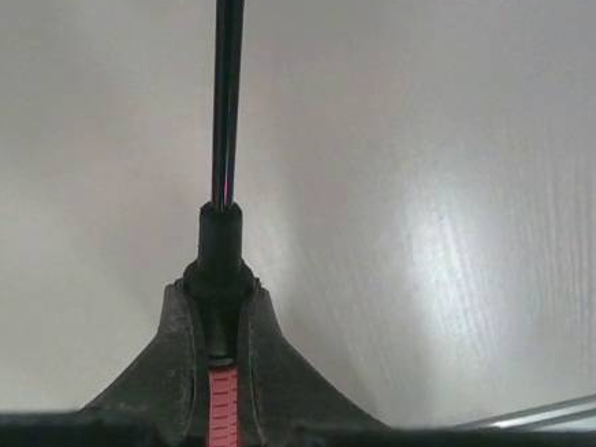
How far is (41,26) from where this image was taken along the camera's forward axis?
192 millimetres

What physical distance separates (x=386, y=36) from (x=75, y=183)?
0.14 metres

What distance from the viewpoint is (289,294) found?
296 mm

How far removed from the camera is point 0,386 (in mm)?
323

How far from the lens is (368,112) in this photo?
0.23 m

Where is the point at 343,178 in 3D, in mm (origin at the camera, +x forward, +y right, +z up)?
(252, 18, 19)

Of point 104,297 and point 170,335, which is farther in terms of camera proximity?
point 104,297

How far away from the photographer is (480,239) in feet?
0.94

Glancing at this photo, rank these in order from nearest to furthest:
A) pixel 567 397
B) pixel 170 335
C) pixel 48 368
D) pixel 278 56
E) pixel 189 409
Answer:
pixel 189 409 < pixel 170 335 < pixel 278 56 < pixel 48 368 < pixel 567 397

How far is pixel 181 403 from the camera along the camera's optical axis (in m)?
0.07

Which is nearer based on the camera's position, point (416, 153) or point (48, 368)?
point (416, 153)

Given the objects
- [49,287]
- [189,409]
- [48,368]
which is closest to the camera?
[189,409]

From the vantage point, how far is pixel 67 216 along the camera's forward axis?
0.809ft

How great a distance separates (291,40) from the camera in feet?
0.68

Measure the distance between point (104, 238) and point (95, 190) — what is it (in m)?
0.03

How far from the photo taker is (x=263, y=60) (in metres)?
0.21

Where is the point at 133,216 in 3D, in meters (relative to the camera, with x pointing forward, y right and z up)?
(0.251, -0.072, 0.003)

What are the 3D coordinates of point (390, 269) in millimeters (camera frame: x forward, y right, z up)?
(292, 43, -22)

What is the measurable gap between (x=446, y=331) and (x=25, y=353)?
22.9 cm

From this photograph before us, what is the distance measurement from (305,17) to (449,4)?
0.161ft

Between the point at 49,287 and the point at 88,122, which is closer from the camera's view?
the point at 88,122

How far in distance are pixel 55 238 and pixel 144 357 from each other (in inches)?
7.20

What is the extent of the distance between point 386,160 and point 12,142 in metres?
0.15
